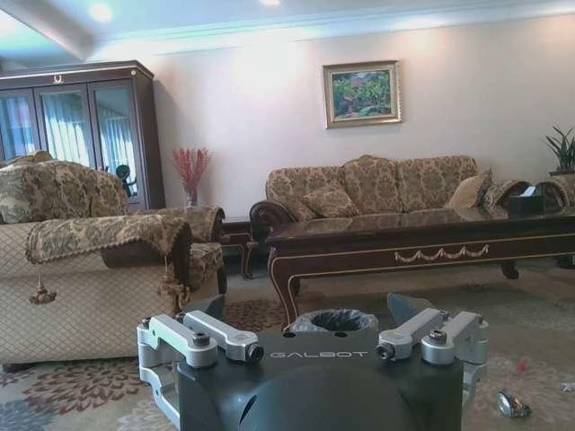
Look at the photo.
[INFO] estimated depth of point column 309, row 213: 3.18 metres
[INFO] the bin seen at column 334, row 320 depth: 1.36 metres
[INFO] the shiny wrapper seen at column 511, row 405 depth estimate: 1.06 metres
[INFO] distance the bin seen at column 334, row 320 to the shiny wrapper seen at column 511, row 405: 0.60 metres
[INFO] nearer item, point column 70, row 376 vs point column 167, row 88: point column 70, row 376
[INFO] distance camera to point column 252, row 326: 2.01 metres
